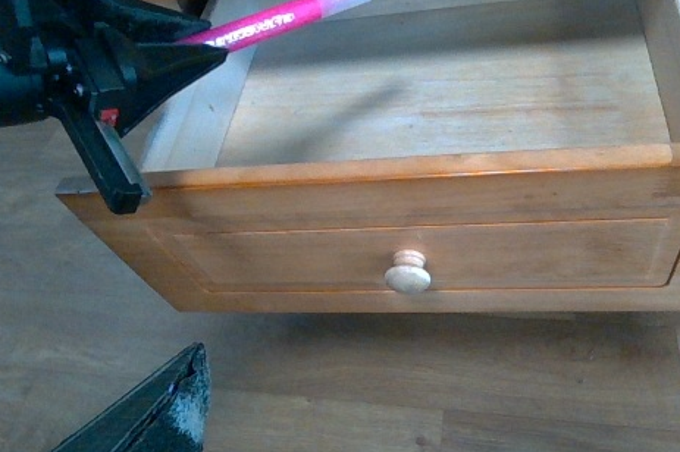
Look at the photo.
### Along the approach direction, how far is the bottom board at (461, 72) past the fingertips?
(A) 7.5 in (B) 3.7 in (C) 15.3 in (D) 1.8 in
C

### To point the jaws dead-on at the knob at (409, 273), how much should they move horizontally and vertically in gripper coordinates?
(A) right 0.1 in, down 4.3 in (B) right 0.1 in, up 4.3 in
A

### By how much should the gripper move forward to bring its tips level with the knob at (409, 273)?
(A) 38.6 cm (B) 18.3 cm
B

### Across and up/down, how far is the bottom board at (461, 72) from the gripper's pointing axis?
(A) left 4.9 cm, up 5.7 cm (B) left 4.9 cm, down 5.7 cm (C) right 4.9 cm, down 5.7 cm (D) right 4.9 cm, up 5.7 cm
C

